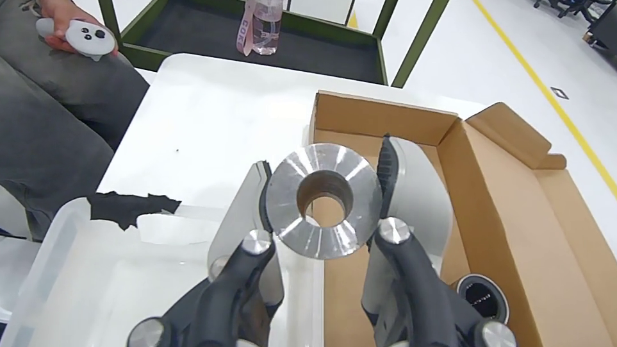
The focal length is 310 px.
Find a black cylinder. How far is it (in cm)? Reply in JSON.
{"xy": [480, 299], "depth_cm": 28.4}
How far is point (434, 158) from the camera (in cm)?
46.7
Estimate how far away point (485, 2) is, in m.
3.064
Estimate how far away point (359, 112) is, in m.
0.431
